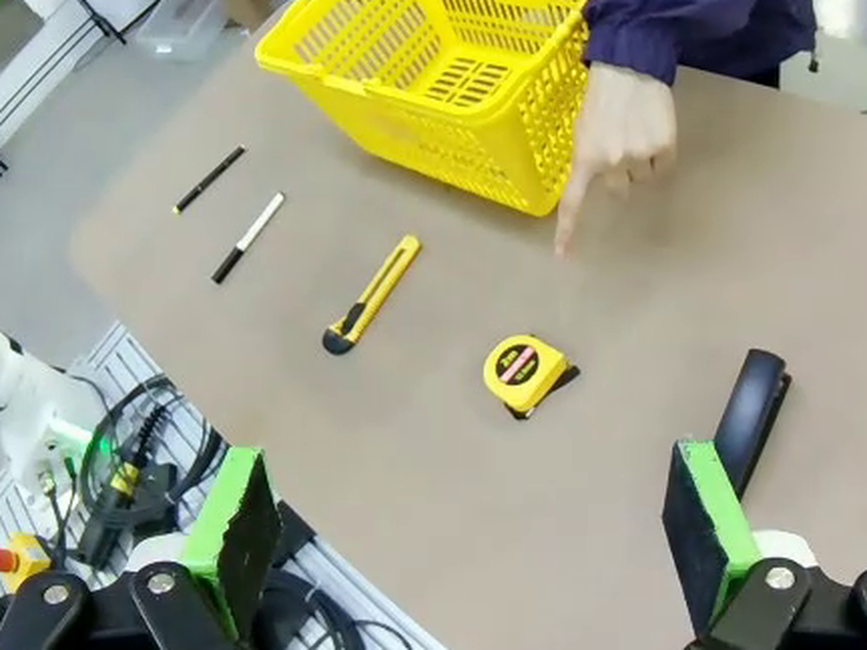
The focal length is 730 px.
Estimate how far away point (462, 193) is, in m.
0.773
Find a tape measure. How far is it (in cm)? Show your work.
Position in the image: (526, 372)
Edges: (494, 396), (551, 346)
Span in the image = sqrt((551 - 494)^2 + (396 - 346)^2) = 76 px
Actual span ≈ 6.3 cm
Distance = focal length * actual span / span in the image = 730 * 6.3 / 76 = 60.5 cm
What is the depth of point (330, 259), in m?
0.794
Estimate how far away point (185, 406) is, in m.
0.940
